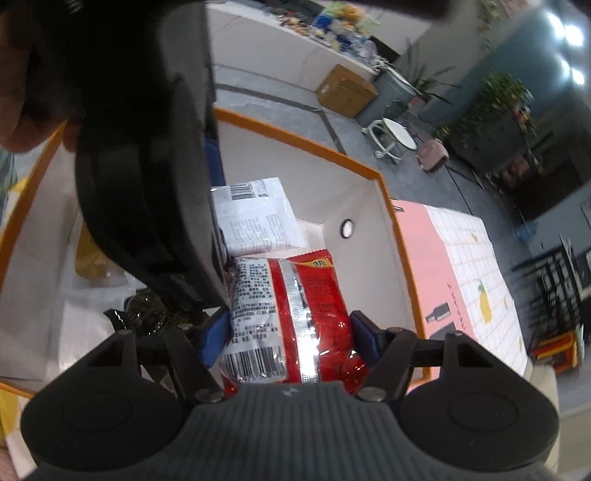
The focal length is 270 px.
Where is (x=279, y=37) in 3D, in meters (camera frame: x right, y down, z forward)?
(-0.063, -1.065, 1.095)

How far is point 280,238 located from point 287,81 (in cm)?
151.7

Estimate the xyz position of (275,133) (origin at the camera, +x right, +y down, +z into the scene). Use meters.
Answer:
(-0.014, -0.102, 0.229)

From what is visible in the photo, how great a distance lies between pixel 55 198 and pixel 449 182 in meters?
2.59

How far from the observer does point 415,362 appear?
3.25 inches

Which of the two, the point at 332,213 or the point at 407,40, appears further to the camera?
the point at 407,40

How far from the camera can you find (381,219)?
0.28 metres

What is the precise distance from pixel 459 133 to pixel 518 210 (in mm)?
3046

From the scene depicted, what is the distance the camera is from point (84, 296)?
0.19 meters

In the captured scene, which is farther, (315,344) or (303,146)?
(303,146)

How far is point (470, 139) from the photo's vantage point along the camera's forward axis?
2280 millimetres

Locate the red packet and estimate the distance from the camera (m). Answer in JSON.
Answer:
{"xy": [314, 296], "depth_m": 0.135}

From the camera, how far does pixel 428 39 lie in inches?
55.28

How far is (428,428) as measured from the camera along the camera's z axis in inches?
1.66

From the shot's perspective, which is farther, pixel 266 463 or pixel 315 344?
pixel 315 344

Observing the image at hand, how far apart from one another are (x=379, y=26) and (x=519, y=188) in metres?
4.56

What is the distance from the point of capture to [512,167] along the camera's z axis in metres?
3.47

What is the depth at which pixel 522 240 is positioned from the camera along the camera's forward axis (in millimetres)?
3273
